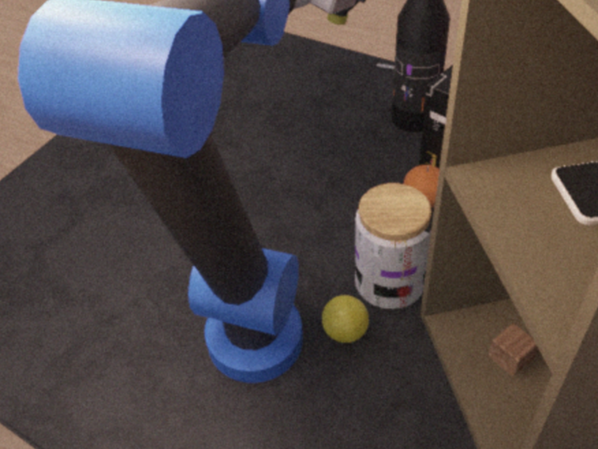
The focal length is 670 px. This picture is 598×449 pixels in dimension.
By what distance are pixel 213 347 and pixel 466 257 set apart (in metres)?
0.312

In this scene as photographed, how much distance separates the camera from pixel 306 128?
1.117 metres

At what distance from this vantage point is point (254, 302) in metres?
0.711

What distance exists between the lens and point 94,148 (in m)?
1.115

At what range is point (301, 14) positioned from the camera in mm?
2637

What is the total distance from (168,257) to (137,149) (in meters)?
0.519

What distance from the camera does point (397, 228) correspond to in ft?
2.512

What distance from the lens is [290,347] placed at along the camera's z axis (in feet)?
2.617

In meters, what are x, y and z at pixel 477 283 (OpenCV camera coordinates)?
(0.212, 0.070, 0.816)

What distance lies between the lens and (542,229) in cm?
59.9

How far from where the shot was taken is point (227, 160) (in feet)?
3.530

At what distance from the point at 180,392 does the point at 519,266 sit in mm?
431

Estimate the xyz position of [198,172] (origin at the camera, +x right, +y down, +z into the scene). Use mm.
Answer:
(-74, -38, 491)

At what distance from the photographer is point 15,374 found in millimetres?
830

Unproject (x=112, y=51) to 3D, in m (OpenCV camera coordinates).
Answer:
(-0.108, -0.100, 0.380)
